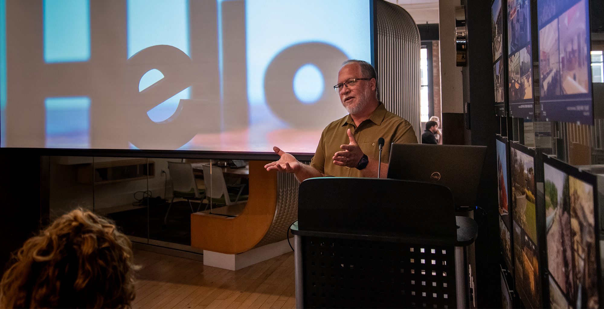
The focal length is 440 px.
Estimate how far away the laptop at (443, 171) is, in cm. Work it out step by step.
Edge pixels: (387, 174), (480, 177)
Real span across the view ≈ 28.4 cm
Span in the image = √((480 − 387)² + (177 − 174)²) = 93 px
Distance from the camera = focal length × real span ÷ span in the image = 440 × 28.4 ÷ 93 = 134.4 cm
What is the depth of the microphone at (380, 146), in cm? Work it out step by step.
Edge pixels: (382, 137), (378, 177)
Real span across the view ≈ 13.0 cm
Span in the image = √((382 − 378)² + (177 − 137)²) = 40 px
Distance from the camera = focal length × real span ÷ span in the image = 440 × 13.0 ÷ 40 = 143.0 cm
